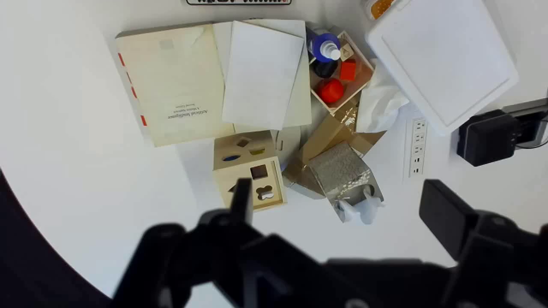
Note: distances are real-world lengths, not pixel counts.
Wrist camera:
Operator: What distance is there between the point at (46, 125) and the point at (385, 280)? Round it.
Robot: 82 centimeters
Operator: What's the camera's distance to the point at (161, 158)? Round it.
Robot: 78 centimeters
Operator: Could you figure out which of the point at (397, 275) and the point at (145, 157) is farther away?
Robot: The point at (145, 157)
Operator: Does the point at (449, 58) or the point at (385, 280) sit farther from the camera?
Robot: The point at (449, 58)
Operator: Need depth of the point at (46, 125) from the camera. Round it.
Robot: 69 centimeters
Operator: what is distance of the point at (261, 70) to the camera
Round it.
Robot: 65 centimeters
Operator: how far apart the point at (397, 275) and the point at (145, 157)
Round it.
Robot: 77 centimeters
